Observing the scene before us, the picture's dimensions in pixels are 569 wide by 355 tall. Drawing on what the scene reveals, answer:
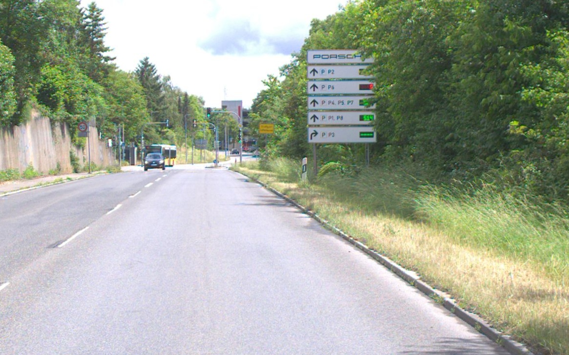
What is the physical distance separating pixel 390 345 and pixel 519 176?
57.1 feet

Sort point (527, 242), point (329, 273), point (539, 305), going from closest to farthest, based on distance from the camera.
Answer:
point (539, 305), point (329, 273), point (527, 242)

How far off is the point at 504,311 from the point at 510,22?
19.7 meters

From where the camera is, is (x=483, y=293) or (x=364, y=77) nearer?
(x=483, y=293)

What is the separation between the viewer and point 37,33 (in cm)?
7573

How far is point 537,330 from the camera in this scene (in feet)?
42.2

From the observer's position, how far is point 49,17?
76362mm

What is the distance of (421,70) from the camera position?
44013 millimetres

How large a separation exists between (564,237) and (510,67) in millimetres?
13584

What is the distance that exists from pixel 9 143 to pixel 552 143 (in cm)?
4142

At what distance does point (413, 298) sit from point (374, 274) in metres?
2.71

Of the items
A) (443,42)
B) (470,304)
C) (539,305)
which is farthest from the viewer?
(443,42)

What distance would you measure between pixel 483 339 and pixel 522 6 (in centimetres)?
2034

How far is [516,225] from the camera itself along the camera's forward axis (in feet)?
78.1

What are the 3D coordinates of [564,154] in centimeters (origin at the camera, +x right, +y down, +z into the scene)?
(481, -39, 2917)

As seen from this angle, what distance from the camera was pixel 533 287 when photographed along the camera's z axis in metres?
16.0

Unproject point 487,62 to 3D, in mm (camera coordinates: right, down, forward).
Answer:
(4252, -2403, 35501)

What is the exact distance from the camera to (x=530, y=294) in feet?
50.1

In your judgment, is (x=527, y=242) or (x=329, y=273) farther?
(x=527, y=242)

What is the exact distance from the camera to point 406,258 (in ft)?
67.9

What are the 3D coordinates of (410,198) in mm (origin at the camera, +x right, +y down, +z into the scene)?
(2698, 458, 36217)

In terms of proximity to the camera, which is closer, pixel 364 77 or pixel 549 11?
pixel 549 11

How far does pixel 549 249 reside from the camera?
2169 centimetres
